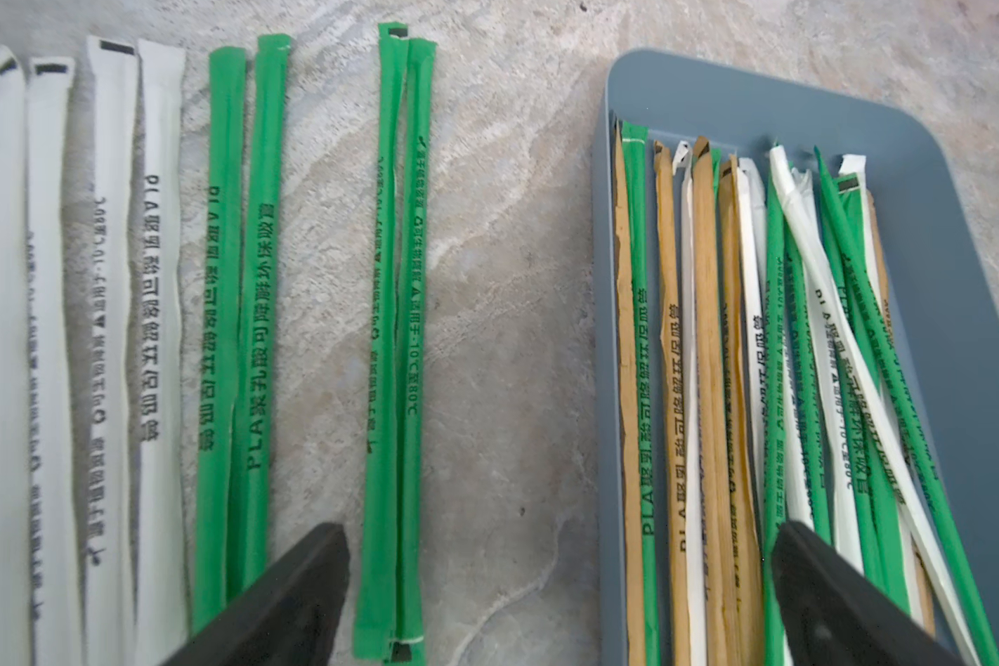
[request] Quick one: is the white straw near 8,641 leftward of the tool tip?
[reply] yep
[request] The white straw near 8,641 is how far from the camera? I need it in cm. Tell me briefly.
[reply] Maybe 12.5 centimeters.
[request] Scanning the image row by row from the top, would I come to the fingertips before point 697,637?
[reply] Yep.
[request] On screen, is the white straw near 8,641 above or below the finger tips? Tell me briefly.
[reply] In the photo, the white straw near 8,641 is below the finger tips.
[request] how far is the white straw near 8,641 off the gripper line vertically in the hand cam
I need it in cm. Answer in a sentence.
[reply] You need 5.1 centimeters down.
